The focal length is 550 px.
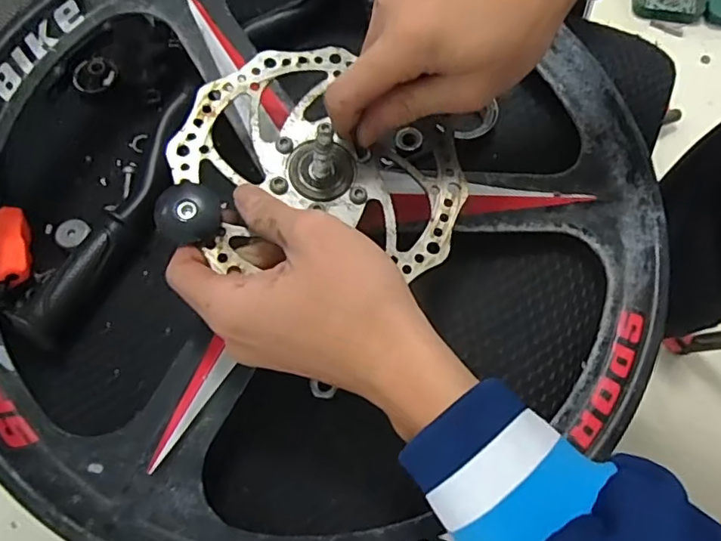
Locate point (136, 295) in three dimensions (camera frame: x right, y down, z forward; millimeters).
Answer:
(-143, 16, 350)

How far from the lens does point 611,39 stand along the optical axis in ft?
1.349

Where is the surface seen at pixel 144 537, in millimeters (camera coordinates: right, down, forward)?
(-100, 124, 254)

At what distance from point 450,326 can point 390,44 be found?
0.526 ft

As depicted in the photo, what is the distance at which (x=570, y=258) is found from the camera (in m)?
0.347

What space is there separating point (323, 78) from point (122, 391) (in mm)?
216

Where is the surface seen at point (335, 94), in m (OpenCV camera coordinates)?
(-0.011, -0.081, 0.254)

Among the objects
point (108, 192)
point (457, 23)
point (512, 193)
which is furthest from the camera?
point (108, 192)

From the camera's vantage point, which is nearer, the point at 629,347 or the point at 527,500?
the point at 527,500

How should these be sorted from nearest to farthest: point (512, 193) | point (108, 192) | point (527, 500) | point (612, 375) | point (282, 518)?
point (527, 500) → point (282, 518) → point (612, 375) → point (512, 193) → point (108, 192)

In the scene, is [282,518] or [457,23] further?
[282,518]

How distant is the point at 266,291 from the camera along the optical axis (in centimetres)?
23.2

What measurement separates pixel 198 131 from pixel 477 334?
0.633 ft

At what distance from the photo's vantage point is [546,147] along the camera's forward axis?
1.222 feet

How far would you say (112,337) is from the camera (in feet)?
1.113

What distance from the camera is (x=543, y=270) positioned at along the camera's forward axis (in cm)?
34.4

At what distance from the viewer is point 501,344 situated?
32.4cm

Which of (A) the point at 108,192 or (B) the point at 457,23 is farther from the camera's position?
(A) the point at 108,192

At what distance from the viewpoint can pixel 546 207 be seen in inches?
13.29

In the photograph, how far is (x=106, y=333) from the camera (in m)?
0.340

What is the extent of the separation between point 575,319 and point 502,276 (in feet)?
0.165

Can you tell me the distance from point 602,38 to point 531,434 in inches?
13.01

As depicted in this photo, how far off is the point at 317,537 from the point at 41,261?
0.246 meters
